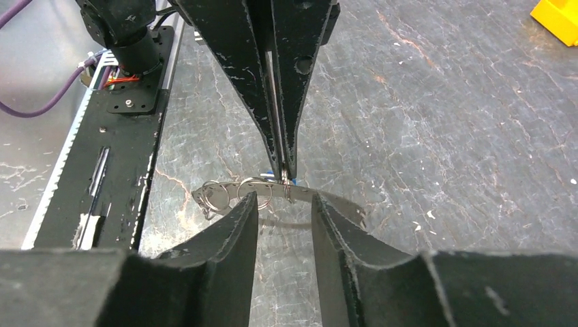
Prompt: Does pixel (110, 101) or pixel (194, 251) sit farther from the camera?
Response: pixel (110, 101)

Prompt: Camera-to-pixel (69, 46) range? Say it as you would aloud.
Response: fifty-one centimetres

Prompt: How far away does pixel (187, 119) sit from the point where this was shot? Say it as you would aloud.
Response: forty-three centimetres

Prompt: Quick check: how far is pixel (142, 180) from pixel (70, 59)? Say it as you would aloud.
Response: twenty-nine centimetres

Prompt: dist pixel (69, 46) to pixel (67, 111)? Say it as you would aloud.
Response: fifteen centimetres

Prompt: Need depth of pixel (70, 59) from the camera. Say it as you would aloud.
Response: forty-nine centimetres

